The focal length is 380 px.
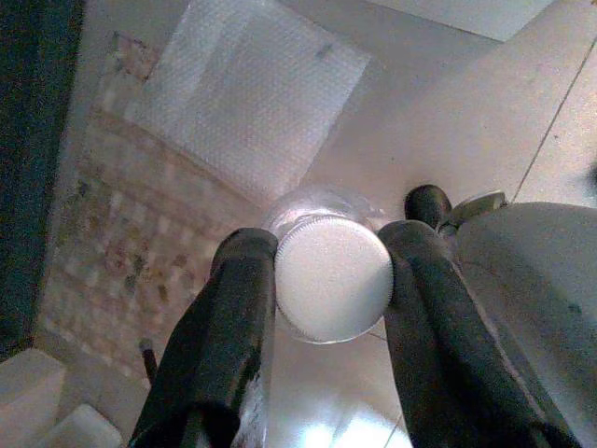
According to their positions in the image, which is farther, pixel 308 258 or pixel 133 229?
pixel 133 229

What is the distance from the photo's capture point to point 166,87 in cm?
64.0

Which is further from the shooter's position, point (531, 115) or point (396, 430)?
point (396, 430)

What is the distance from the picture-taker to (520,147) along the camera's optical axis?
0.553 m

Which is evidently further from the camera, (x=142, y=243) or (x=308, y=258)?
(x=142, y=243)

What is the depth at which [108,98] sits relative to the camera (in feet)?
2.212

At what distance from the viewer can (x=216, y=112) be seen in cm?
62.8

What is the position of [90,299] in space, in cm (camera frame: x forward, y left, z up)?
(78.9, 43.8, -15.3)

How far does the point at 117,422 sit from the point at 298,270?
3.103 feet

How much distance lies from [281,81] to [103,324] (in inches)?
24.08

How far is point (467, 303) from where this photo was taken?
0.214ft

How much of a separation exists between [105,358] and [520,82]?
0.918m

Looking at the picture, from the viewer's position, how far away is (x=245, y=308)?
6.5 cm

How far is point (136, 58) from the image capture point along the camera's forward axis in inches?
25.28

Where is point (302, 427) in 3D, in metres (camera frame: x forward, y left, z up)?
(0.733, 0.000, -0.389)

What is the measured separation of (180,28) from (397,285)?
0.658 metres

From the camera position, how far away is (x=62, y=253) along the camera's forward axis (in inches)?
30.67
